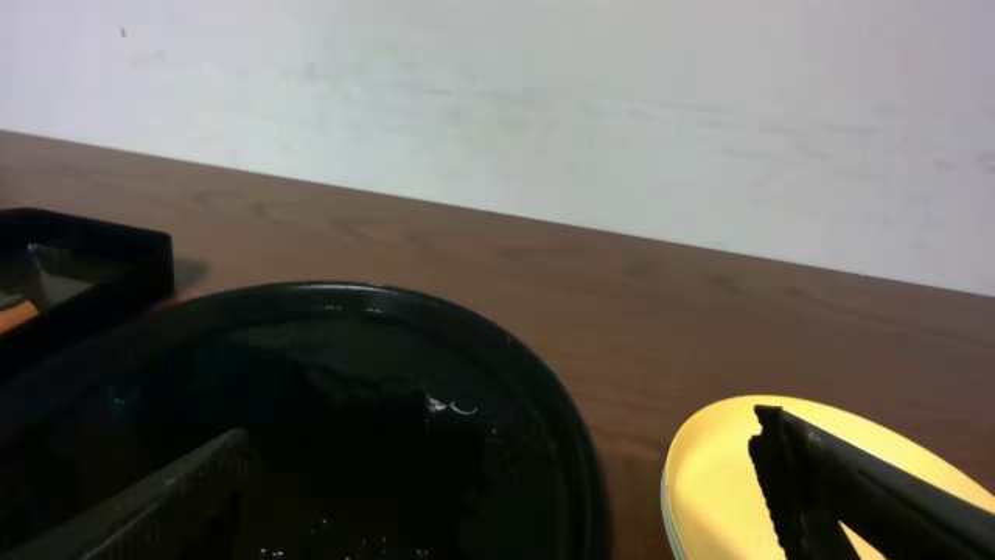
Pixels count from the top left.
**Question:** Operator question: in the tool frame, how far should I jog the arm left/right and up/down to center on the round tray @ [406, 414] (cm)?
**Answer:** 5.7 to the left / 14.6 down

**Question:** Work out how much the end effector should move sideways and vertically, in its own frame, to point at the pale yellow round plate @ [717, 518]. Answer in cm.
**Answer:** 12.3 to the right / 16.5 down

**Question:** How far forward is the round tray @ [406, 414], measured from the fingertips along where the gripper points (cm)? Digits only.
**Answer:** 19.0

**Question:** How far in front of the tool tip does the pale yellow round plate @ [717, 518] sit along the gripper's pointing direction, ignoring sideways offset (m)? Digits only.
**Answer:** 0.126

